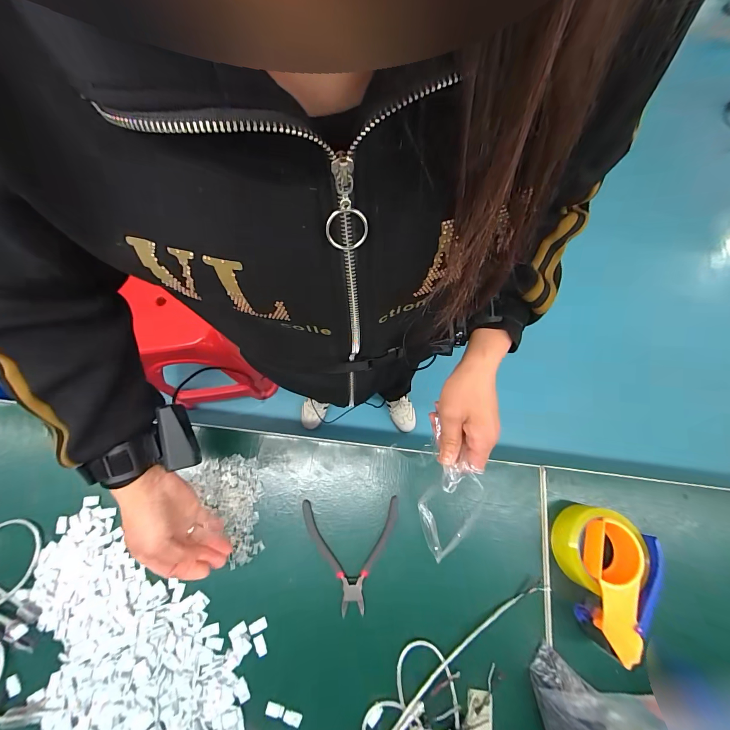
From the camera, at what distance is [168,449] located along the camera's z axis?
1.093 feet

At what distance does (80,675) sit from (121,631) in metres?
0.06

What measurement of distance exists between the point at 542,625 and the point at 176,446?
0.51 meters

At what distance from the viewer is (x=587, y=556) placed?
0.41 m

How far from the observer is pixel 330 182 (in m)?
0.15

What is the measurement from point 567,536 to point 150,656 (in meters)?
0.54

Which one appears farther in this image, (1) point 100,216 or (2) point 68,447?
(2) point 68,447

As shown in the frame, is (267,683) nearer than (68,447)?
No

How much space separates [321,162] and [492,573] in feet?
1.67

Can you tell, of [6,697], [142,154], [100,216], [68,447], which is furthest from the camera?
[6,697]

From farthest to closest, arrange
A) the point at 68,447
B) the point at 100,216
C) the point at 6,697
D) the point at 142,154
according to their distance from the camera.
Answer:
the point at 6,697 → the point at 68,447 → the point at 100,216 → the point at 142,154

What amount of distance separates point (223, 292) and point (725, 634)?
73.4 centimetres

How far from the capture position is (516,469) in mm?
475

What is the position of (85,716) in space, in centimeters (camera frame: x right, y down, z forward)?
(-32.3, 40.7, 36.7)

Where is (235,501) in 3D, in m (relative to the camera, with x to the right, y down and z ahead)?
(-0.180, 0.189, 0.441)

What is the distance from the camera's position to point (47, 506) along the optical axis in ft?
1.43

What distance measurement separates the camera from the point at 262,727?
0.38m

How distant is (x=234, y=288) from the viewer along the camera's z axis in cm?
19.0

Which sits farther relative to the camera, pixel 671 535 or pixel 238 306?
pixel 671 535

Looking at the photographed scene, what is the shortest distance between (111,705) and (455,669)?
0.41 meters

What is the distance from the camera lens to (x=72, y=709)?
1.212 feet

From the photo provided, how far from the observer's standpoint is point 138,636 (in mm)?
386

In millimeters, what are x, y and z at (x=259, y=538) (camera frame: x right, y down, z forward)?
(-145, 238, 436)
